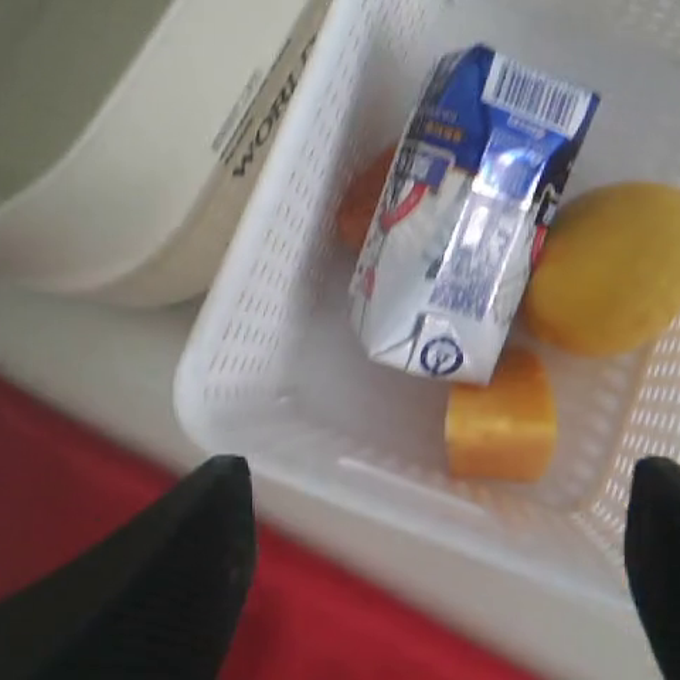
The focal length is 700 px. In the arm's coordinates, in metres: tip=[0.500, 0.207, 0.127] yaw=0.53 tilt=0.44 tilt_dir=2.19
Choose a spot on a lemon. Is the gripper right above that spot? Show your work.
Lemon: at (614, 268)
Going straight down, the gripper lands at: (449, 446)
Error right in the image ≈ 0.052 m
Error up in the image ≈ 0.057 m
Image right, in the arm's axes = (cos(yaw), sin(yaw)) = (cos(0.53), sin(0.53)) = (0.863, 0.506)
Image up, in the arm's axes = (-sin(yaw), cos(yaw)) = (-0.506, 0.863)
Move = error right · image right + error up · image up = 0.052 · (0.863, 0.506) + 0.057 · (-0.506, 0.863) = (0.016, 0.076) m
New position = tip + move = (0.500, 0.207) + (0.016, 0.076) = (0.516, 0.283) m
Length of the move = √(0.016² + 0.076²) = 0.078 m
Lined up (within 0.02 m)? 0.078 ≥ 0.02, so no
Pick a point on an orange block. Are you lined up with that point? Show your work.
Orange block: at (499, 417)
Going straight down, the gripper lands at: (449, 446)
Error right in the image ≈ 0.014 m
Error up in the image ≈ 0.009 m
Image right, in the arm's axes = (cos(yaw), sin(yaw)) = (cos(0.53), sin(0.53)) = (0.863, 0.506)
Image up, in the arm's axes = (-sin(yaw), cos(yaw)) = (-0.506, 0.863)
Move = error right · image right + error up · image up = 0.014 · (0.863, 0.506) + 0.009 · (-0.506, 0.863) = (0.008, 0.015) m
New position = tip + move = (0.500, 0.207) + (0.008, 0.015) = (0.508, 0.222) m
Length of the move = √(0.008² + 0.015²) = 0.017 m
Lined up (within 0.02 m)? 0.017 < 0.02, so yes
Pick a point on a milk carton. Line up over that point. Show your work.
Milk carton: at (471, 213)
Going straight down, the gripper lands at: (449, 446)
Error right in the image ≈ 0.005 m
Error up in the image ≈ 0.070 m
Image right, in the arm's axes = (cos(yaw), sin(yaw)) = (cos(0.53), sin(0.53)) = (0.863, 0.506)
Image up, in the arm's axes = (-sin(yaw), cos(yaw)) = (-0.506, 0.863)
Move = error right · image right + error up · image up = 0.005 · (0.863, 0.506) + 0.070 · (-0.506, 0.863) = (-0.031, 0.063) m
New position = tip + move = (0.500, 0.207) + (-0.031, 0.063) = (0.469, 0.270) m
Length of the move = √((-0.031)² + 0.063²) = 0.070 m
Already lined up (within 0.02 m)? 0.070 ≥ 0.02, so no
